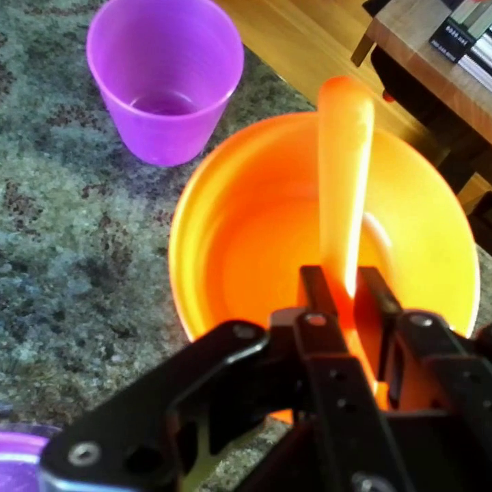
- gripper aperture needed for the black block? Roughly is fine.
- About 38 millimeters.
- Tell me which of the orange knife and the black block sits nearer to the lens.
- The orange knife.
